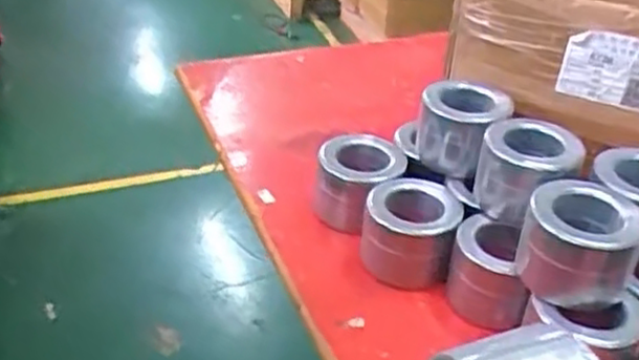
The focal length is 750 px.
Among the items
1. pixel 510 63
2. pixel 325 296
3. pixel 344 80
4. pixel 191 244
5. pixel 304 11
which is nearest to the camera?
pixel 325 296

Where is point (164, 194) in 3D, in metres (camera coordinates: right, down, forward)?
(-0.389, 0.037, 1.909)

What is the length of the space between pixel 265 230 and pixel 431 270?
13.5 centimetres

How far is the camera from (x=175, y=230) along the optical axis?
5.982 feet

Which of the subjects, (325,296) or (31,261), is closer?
(325,296)

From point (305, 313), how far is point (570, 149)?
0.723ft

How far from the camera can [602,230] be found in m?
0.459

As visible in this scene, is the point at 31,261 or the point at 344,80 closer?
the point at 344,80

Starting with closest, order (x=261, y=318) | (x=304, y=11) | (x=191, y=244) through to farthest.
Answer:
(x=261, y=318) → (x=191, y=244) → (x=304, y=11)

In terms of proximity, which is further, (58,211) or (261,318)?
(58,211)

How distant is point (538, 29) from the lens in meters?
0.590

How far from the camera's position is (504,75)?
616mm

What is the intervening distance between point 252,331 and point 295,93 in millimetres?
907

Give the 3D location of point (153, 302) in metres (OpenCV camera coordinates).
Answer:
(-0.367, 0.272, 1.682)

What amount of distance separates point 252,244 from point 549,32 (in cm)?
124.0

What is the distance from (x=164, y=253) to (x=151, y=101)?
48.78 inches

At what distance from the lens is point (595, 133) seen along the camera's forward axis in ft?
2.000

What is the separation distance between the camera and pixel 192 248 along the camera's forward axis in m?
1.779

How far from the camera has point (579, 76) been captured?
0.593 m

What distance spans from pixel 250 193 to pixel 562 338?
0.378 metres

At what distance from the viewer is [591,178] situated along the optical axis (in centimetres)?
50.0

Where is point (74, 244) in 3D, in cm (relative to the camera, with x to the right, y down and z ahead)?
(-58.0, 15.2, 181.0)

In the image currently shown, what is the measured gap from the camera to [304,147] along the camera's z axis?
69.8cm
